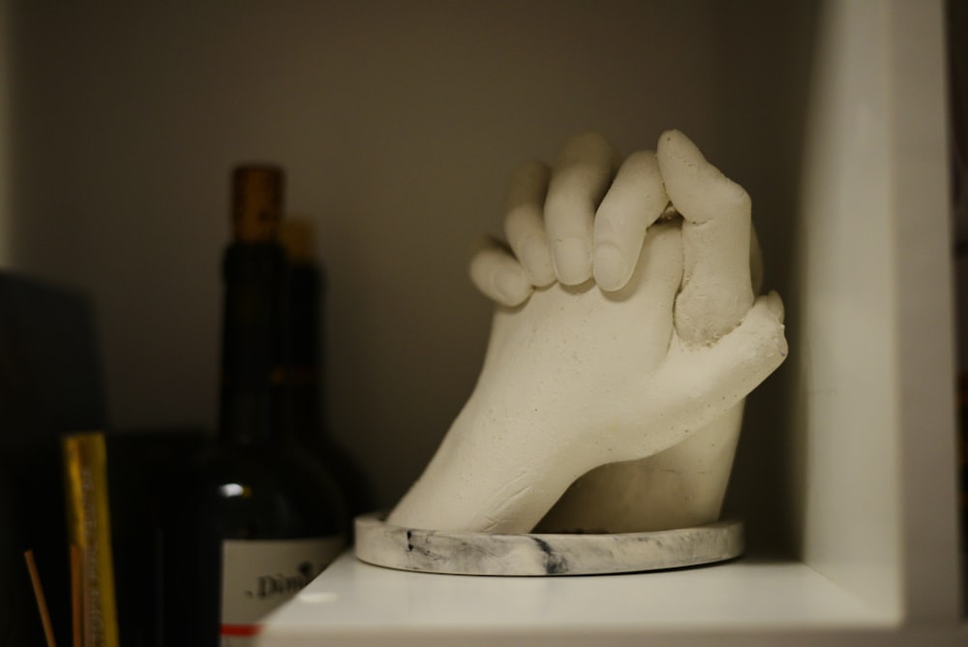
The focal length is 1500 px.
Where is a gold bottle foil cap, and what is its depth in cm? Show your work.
Location: (257, 202)
Edges: (255, 241), (259, 165)
Apparent size = √((259 − 255)² + (241 − 165)²) = 76 px
Real size ≈ 3.6 cm
Depth = focal length × real size ÷ apparent size = 1500 × 3.6 ÷ 76 = 71.1 cm
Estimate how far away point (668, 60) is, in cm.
76.5
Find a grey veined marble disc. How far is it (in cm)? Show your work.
Location: (542, 549)
Edges: (356, 549), (740, 549)
Apparent size = 740 − 356 = 384 px
Real size ≈ 14.8 cm
Depth = focal length × real size ÷ apparent size = 1500 × 14.8 ÷ 384 = 57.8 cm
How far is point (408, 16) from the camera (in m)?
0.781
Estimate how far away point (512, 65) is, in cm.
77.5
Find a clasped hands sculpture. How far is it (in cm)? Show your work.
Location: (608, 352)
Edges: (527, 532), (695, 148)
Apparent size = √((695 − 527)² + (532 − 148)²) = 419 px
Real size ≈ 16.5 cm
Depth = focal length × real size ÷ apparent size = 1500 × 16.5 ÷ 419 = 59.1 cm
